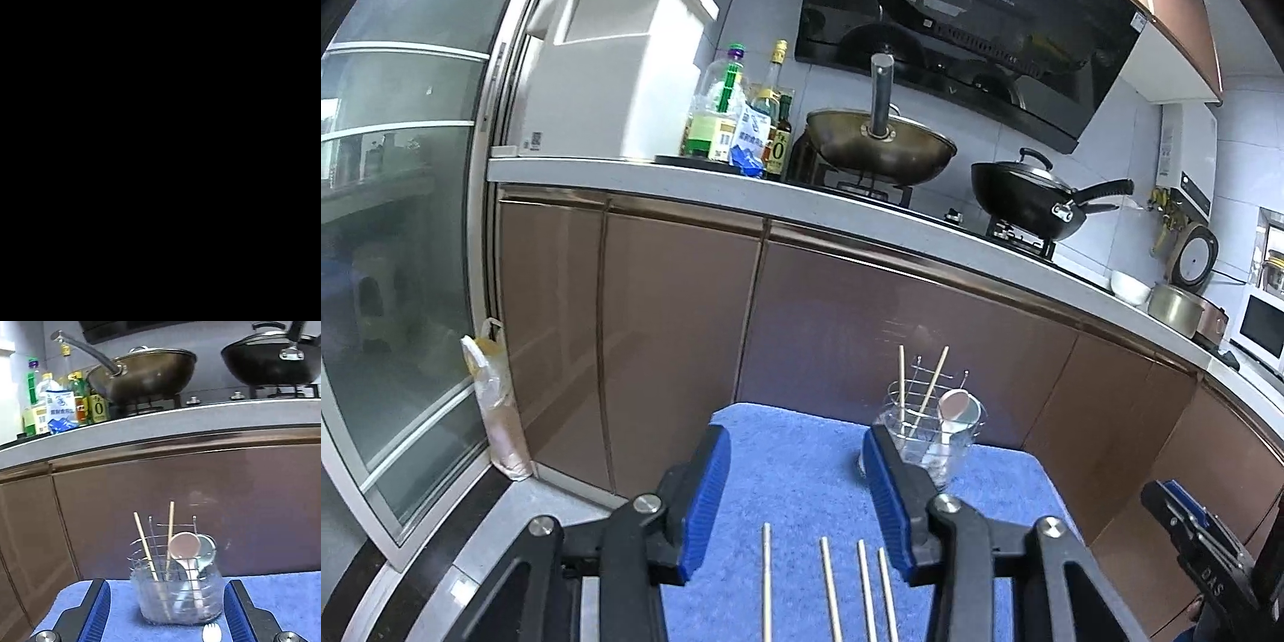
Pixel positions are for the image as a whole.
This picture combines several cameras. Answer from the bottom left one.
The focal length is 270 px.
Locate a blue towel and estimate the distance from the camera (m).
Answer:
(302, 611), 0.370 m

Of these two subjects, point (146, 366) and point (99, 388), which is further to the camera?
point (99, 388)

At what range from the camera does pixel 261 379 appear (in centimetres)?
66.5

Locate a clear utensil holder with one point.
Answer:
(177, 597)

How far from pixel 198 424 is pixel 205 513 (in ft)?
0.54

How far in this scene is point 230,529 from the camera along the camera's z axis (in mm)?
505

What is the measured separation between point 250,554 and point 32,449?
19.86 inches

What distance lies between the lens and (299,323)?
45.1cm

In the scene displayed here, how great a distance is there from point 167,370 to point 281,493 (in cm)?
42.2

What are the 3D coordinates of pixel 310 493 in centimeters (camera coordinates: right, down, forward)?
(27.8, 1.5, 45.4)

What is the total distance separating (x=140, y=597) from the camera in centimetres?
41.7

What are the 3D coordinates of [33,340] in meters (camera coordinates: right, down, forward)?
(-0.543, -0.623, 0.983)

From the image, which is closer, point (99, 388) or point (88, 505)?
point (88, 505)

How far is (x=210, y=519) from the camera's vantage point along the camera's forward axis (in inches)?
20.01

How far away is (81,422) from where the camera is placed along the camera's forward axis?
34.08 inches

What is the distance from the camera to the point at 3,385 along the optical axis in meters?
0.70

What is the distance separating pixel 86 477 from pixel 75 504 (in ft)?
0.22

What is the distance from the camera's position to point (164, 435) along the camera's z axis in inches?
18.95
